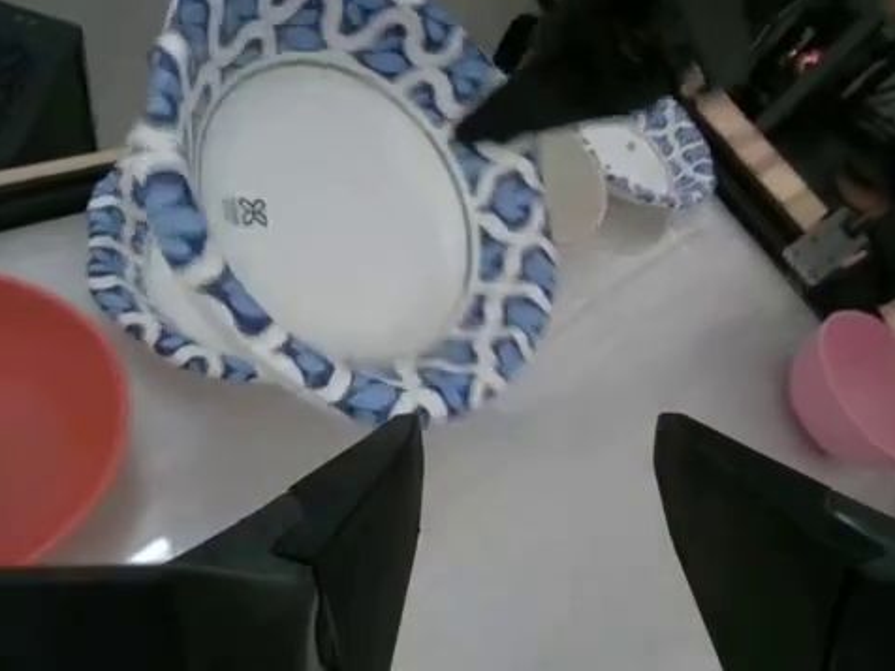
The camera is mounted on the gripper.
The blue-patterned bowl at (395, 44) lies ahead of the gripper tips, along the gripper axis, by 19.7 centimeters.
In the wrist view, the vertical jog that puts the tool tip in line with the blue-patterned bowl at (395, 44) is 8.7 centimeters up.
The round red bowl at (2, 410) lies at roughly 30.6 centimeters from the camera.
